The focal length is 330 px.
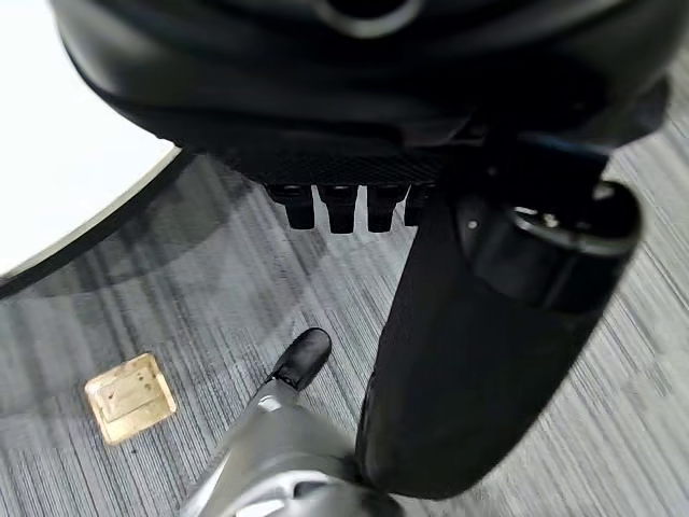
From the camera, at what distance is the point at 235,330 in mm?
611

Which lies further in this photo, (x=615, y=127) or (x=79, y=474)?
(x=79, y=474)

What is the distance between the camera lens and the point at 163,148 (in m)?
0.276

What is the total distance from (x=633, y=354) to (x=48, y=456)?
43.52 inches

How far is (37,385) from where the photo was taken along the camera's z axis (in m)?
0.554

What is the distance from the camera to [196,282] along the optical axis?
62.3cm

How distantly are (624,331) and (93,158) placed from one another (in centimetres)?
90.9

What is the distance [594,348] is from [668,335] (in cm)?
17.8

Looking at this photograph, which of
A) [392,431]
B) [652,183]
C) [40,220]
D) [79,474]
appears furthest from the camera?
[652,183]

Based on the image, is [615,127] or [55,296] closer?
[615,127]

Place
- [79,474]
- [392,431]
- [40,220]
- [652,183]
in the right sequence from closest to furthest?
[392,431] → [40,220] → [79,474] → [652,183]

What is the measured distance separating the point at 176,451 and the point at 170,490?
59 mm

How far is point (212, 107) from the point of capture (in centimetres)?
4.7

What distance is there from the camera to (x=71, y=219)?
0.828ft

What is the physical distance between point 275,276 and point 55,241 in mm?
401

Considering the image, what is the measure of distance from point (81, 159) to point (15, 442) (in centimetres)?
58.0

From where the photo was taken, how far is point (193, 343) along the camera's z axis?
59.9 centimetres

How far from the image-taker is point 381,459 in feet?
0.261

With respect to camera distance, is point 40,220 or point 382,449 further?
point 40,220

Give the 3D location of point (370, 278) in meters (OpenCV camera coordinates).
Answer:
(0.019, 0.012, 0.661)

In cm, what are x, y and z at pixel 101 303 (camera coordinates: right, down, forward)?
(-47.8, 5.6, 59.6)

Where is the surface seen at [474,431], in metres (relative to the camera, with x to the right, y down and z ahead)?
(0.021, 0.029, 0.060)

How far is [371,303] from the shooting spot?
25.53 inches
